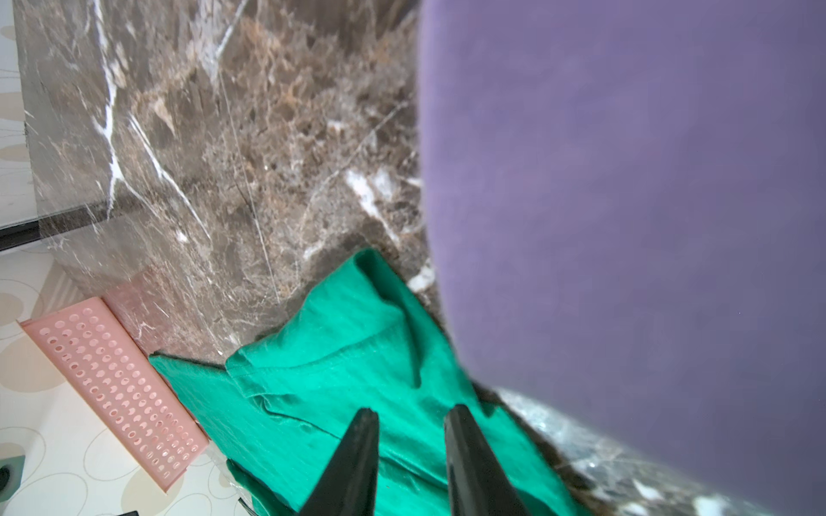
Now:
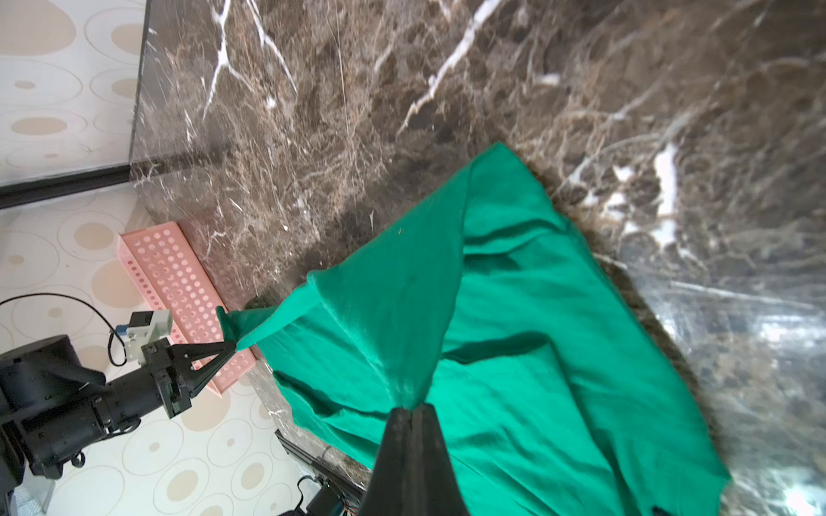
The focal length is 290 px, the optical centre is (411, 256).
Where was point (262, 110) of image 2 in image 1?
[173, 240]
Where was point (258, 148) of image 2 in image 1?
[175, 271]
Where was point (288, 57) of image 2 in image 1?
[194, 202]
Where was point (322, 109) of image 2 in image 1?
[244, 268]
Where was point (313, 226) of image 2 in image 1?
hidden
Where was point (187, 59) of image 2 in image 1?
[76, 157]
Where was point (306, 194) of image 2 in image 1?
[238, 334]
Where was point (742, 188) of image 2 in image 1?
out of view
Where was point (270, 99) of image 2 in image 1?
[180, 234]
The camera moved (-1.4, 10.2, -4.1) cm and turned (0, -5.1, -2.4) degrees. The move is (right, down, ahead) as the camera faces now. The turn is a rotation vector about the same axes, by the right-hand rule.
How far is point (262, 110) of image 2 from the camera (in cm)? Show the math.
Same point in image 1: (173, 240)
Lens distortion: small, but non-square pixels can throw off triangulation
Depth by eye ~ 25.2 cm
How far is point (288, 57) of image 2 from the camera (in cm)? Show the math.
Same point in image 1: (194, 202)
Lens distortion: small, but non-square pixels can throw off triangulation
Depth by eye ~ 20.9 cm
